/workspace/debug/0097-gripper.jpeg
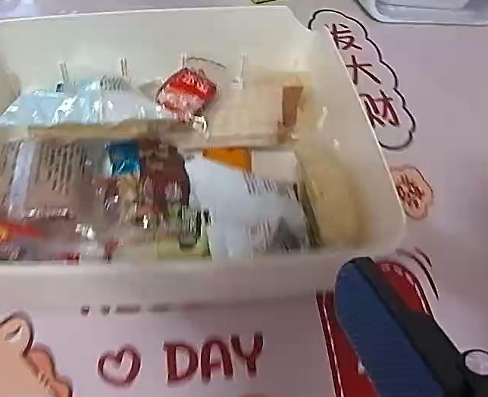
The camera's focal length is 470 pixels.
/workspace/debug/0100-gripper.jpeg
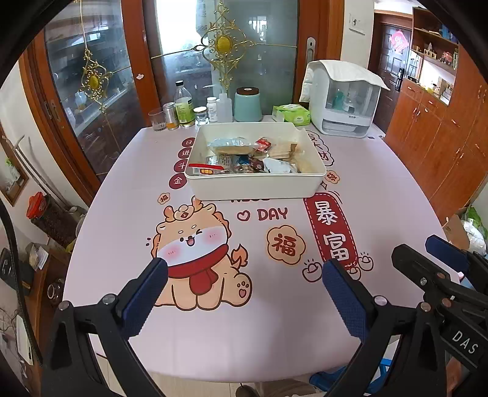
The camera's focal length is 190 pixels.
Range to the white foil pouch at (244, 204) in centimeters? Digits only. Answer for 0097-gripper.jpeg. 31.9
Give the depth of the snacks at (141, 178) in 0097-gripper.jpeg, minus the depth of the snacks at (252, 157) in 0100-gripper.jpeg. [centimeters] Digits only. -16.8
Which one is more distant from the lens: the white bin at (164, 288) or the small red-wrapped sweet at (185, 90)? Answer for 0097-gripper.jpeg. small red-wrapped sweet
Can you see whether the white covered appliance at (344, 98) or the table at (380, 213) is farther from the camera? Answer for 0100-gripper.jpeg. white covered appliance
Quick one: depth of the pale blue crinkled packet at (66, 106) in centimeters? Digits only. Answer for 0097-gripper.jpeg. 30.8
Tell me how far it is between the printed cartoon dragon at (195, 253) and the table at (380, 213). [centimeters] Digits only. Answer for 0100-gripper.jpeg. 48.2
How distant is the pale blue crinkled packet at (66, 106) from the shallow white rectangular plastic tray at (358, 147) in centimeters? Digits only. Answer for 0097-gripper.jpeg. 22.0
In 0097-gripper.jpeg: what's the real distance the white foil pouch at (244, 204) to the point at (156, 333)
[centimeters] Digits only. 11.1
